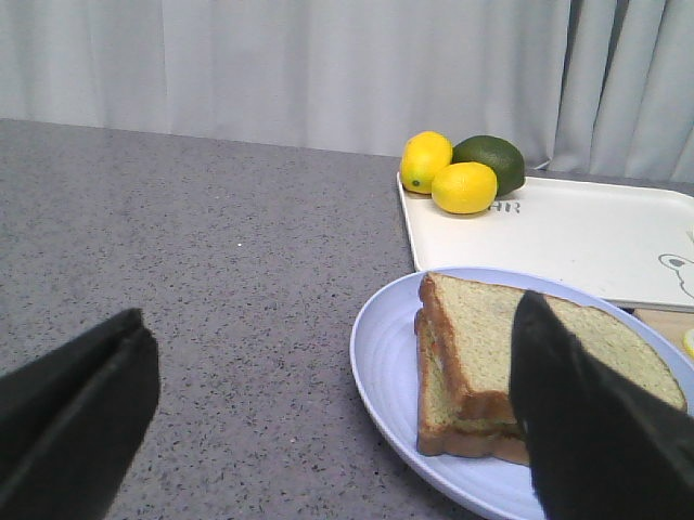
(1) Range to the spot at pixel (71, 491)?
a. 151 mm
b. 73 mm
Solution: b. 73 mm
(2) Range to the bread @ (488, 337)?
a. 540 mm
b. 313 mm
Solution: b. 313 mm
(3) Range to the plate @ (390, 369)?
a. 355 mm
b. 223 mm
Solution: a. 355 mm
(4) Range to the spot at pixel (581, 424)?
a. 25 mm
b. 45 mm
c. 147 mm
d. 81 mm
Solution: d. 81 mm
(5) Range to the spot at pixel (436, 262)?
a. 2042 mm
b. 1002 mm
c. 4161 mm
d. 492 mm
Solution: d. 492 mm
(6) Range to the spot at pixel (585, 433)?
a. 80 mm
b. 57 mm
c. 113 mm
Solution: a. 80 mm
